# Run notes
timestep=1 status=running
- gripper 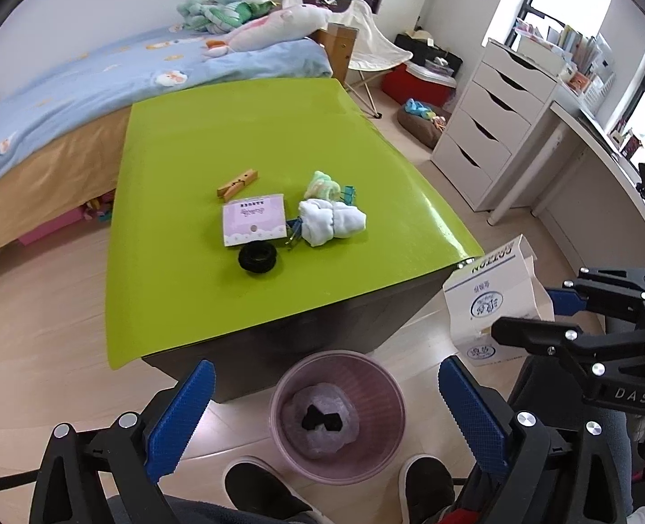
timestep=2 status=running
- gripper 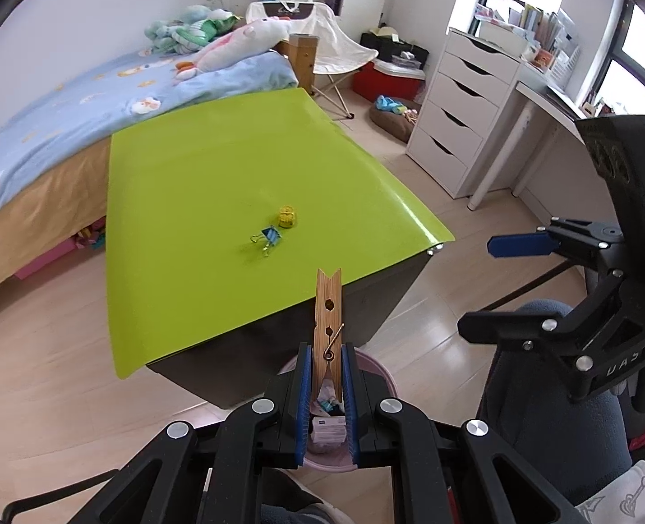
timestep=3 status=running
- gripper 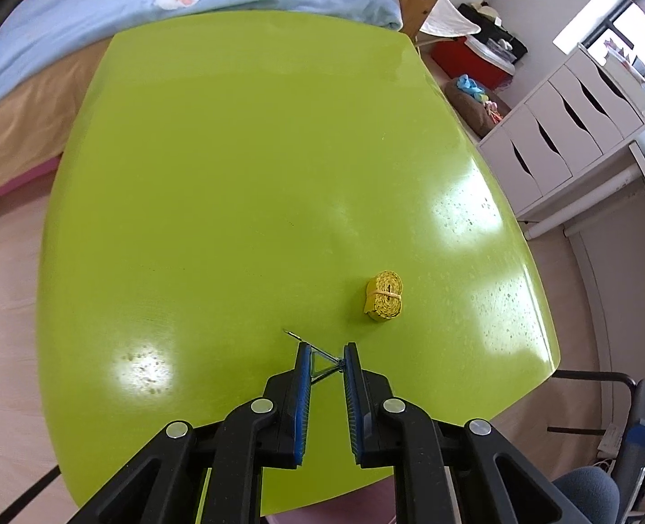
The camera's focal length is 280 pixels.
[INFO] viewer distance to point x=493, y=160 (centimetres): 89.2
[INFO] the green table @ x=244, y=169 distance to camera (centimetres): 18.1
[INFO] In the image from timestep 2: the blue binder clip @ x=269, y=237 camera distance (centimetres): 30.8
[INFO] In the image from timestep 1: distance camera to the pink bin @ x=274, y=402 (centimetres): 34.8
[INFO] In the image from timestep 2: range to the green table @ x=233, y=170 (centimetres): 40.5
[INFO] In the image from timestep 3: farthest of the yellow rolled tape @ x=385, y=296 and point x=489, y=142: point x=489, y=142
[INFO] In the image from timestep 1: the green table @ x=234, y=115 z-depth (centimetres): 43.5
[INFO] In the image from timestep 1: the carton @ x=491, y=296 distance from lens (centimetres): 14.6
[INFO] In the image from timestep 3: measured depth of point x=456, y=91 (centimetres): 102.9
